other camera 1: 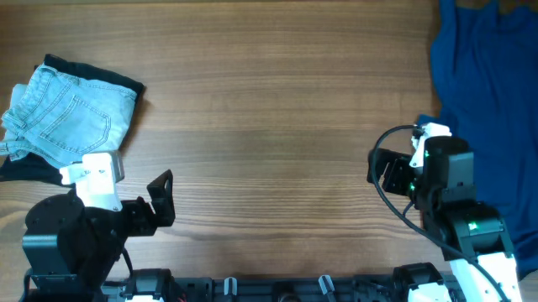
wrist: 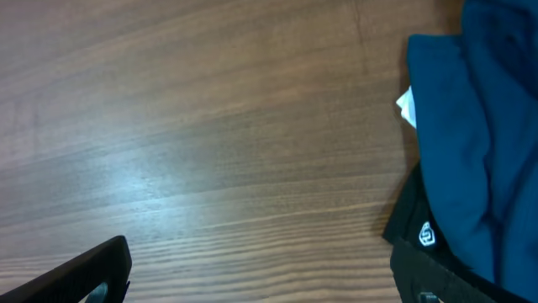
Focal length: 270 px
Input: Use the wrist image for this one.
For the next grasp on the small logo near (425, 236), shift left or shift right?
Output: Right, I think.
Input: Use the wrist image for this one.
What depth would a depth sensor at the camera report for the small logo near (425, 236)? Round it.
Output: That's 23 centimetres.
